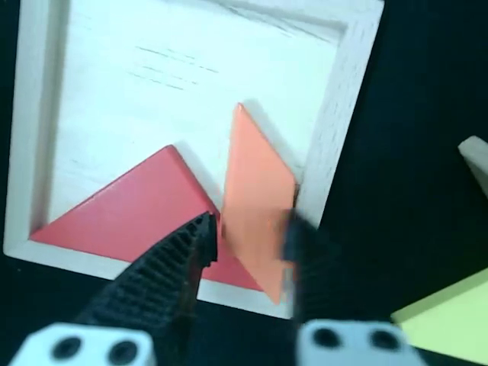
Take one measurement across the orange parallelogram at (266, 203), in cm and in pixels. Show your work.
Real span ~ 2.8 cm
Opposite edges: (223, 201), (293, 205)
Span in pixels = sqrt((293 - 223)**2 + (205 - 201)**2) = 70 px
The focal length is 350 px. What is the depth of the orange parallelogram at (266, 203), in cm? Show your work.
Depth = focal length * real span / span in pixels = 350 * 2.8 / 70 = 14.0 cm
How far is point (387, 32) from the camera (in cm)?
12.9
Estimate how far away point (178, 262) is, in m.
0.104
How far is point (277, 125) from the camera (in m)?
0.136
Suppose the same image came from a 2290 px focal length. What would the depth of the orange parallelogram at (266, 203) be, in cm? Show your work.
Depth = focal length * real span / span in pixels = 2290 * 2.8 / 70 = 91.6 cm
